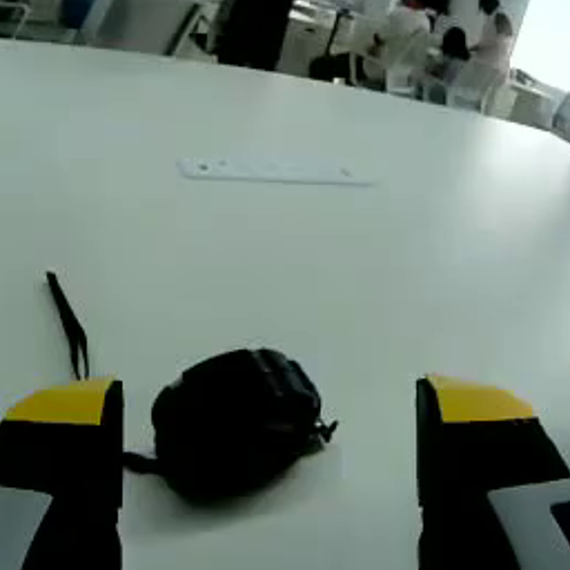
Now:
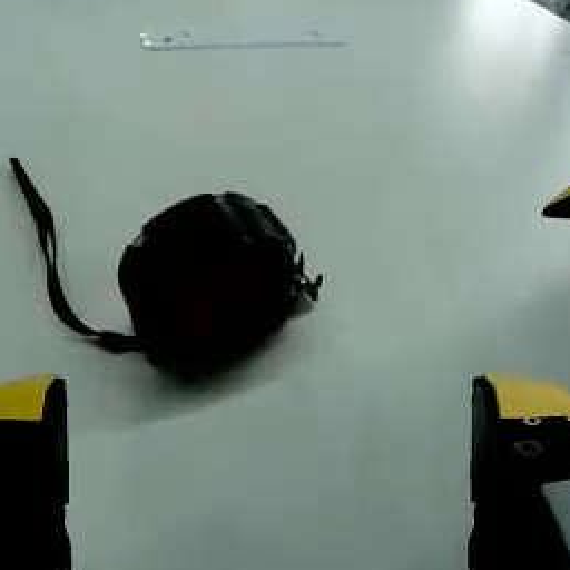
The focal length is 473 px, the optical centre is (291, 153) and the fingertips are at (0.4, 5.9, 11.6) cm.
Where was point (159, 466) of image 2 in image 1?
out of view
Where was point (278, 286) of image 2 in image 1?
[301, 434]
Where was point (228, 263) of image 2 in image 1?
[260, 408]
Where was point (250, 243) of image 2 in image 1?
[281, 397]
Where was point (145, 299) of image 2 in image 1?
[174, 431]
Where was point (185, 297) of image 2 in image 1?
[217, 433]
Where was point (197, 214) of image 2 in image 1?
[234, 366]
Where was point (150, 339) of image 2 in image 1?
[172, 466]
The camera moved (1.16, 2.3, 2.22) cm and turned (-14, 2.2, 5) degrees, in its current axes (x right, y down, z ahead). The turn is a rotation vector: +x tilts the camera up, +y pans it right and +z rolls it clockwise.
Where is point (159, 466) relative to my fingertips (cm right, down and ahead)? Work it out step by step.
Same point in image 1: out of view, so can't triangulate
Depth ≈ 17.9 cm
Right of the camera ≈ -6.2 cm
Down from the camera ≈ 14.6 cm
Offset = (right, down, depth) − fingertips = (-6.2, 14.6, 17.9) − (0.4, 5.9, 11.6) = (-6.6, 8.7, 6.3) cm
If I closed now, would that point be between the fingertips? no
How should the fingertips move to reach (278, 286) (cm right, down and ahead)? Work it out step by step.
Same point in image 1: (301, 434)
Lens distortion: too large to triangulate
Depth ≈ 21.9 cm
Right of the camera = (x − centre x) × depth ÷ focal length = (278 − 291) × 21.9 ÷ 473 = -0.6 cm
Down from the camera = (y − centre y) × depth ÷ focal length = (286 − 153) × 21.9 ÷ 473 = 6.2 cm
Offset = (right, down, depth) − fingertips = (-0.6, 6.2, 21.9) − (0.4, 5.9, 11.6) = (-1.0, 0.3, 10.3) cm
If I closed now, would that point be between the fingertips? no
